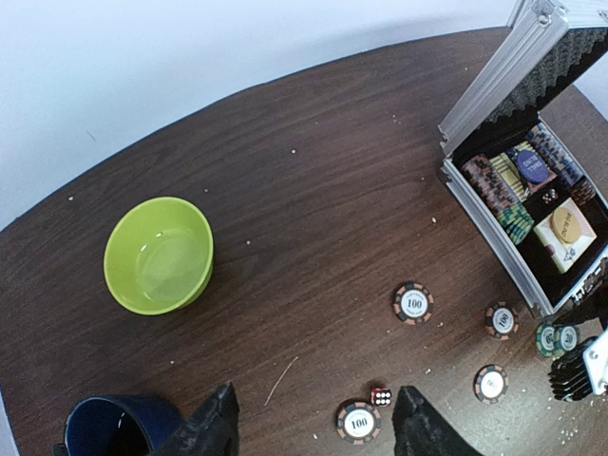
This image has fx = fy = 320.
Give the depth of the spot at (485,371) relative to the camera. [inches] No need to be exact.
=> 11in.
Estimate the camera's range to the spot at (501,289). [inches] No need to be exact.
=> 12in.
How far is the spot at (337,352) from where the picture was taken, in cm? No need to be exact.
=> 28cm.
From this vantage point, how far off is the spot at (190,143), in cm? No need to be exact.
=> 38cm.
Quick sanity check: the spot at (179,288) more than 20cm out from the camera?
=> Yes.
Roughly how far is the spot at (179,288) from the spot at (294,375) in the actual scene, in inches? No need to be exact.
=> 5in.
